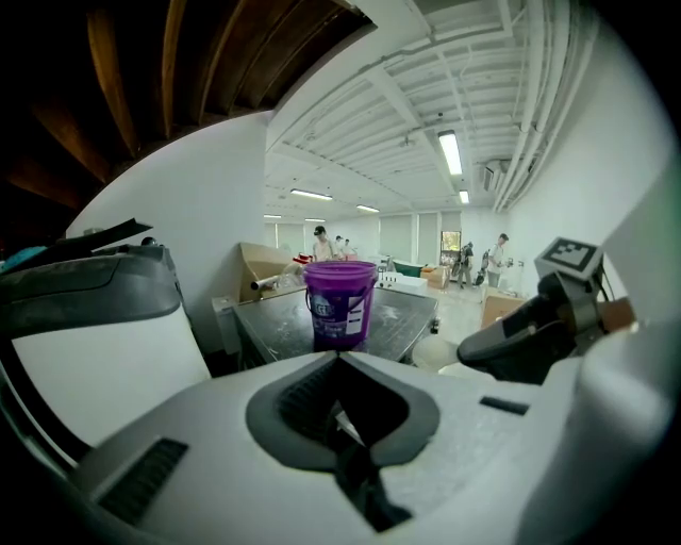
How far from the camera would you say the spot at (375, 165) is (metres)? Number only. 2.707
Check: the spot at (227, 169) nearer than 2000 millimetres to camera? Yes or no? Yes
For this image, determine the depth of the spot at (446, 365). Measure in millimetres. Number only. 148
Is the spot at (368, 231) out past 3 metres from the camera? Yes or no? Yes
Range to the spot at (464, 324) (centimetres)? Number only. 224.0
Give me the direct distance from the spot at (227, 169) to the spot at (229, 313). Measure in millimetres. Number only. 1198
